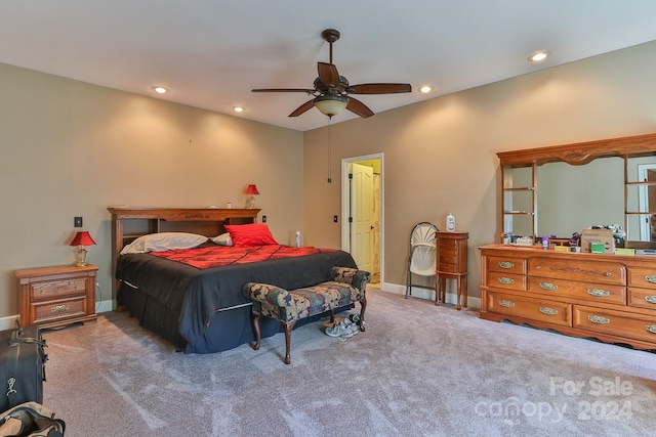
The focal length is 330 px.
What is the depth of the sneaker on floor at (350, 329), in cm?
317.3
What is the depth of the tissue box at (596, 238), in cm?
302.7
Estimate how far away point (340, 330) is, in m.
3.133
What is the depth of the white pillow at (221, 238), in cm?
449.2
